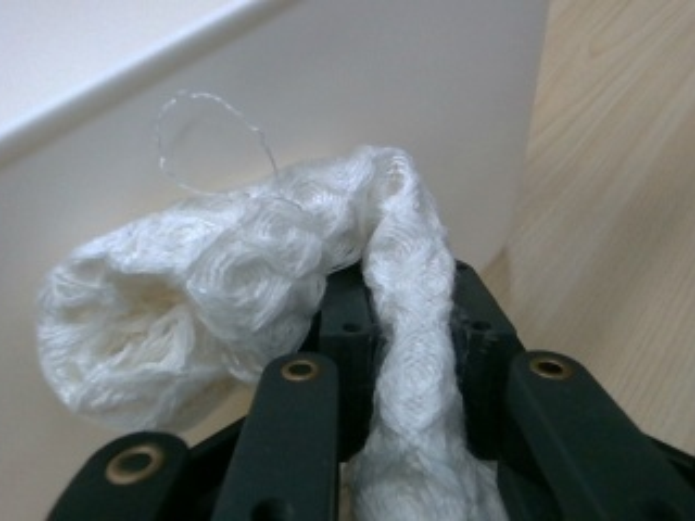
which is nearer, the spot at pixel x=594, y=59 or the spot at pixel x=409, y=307 The spot at pixel x=409, y=307 sits closer.
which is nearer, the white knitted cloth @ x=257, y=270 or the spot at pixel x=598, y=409 The spot at pixel x=598, y=409 sits closer.
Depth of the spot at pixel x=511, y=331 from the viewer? Roughly 7.7 centimetres.
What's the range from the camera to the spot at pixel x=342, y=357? I'd say 7.8 centimetres.
